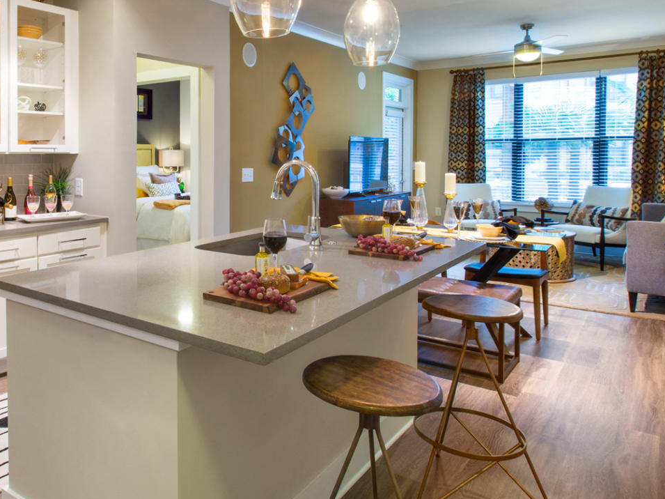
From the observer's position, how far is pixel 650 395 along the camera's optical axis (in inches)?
131

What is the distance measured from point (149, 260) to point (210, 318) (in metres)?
0.85

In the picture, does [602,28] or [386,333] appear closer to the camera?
[386,333]

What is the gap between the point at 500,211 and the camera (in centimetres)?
787

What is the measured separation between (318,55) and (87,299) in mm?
4838

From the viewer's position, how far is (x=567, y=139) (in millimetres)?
7691

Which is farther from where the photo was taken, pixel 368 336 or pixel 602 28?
pixel 602 28

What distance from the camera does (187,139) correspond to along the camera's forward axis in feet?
24.7

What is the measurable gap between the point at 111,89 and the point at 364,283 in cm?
262

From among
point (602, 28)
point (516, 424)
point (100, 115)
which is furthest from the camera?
point (602, 28)

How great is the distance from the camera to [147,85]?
302 inches

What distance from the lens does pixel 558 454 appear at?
2635 mm

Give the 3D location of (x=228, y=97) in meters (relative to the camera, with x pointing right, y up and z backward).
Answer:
(-0.83, 1.21, -4.44)

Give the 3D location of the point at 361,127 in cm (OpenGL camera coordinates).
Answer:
(33, 146, -678)

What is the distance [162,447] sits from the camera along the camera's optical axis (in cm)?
146

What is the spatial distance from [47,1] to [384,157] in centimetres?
419

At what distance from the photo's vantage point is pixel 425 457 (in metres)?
2.55

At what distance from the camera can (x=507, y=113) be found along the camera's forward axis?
26.4 feet

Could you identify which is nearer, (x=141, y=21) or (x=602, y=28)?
(x=141, y=21)

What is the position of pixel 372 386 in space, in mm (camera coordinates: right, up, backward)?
(102, -361, -1543)

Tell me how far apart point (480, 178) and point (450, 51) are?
5.85 feet

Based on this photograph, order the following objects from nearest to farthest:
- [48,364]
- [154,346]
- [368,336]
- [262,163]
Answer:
1. [154,346]
2. [48,364]
3. [368,336]
4. [262,163]

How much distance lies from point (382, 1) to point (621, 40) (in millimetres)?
5943
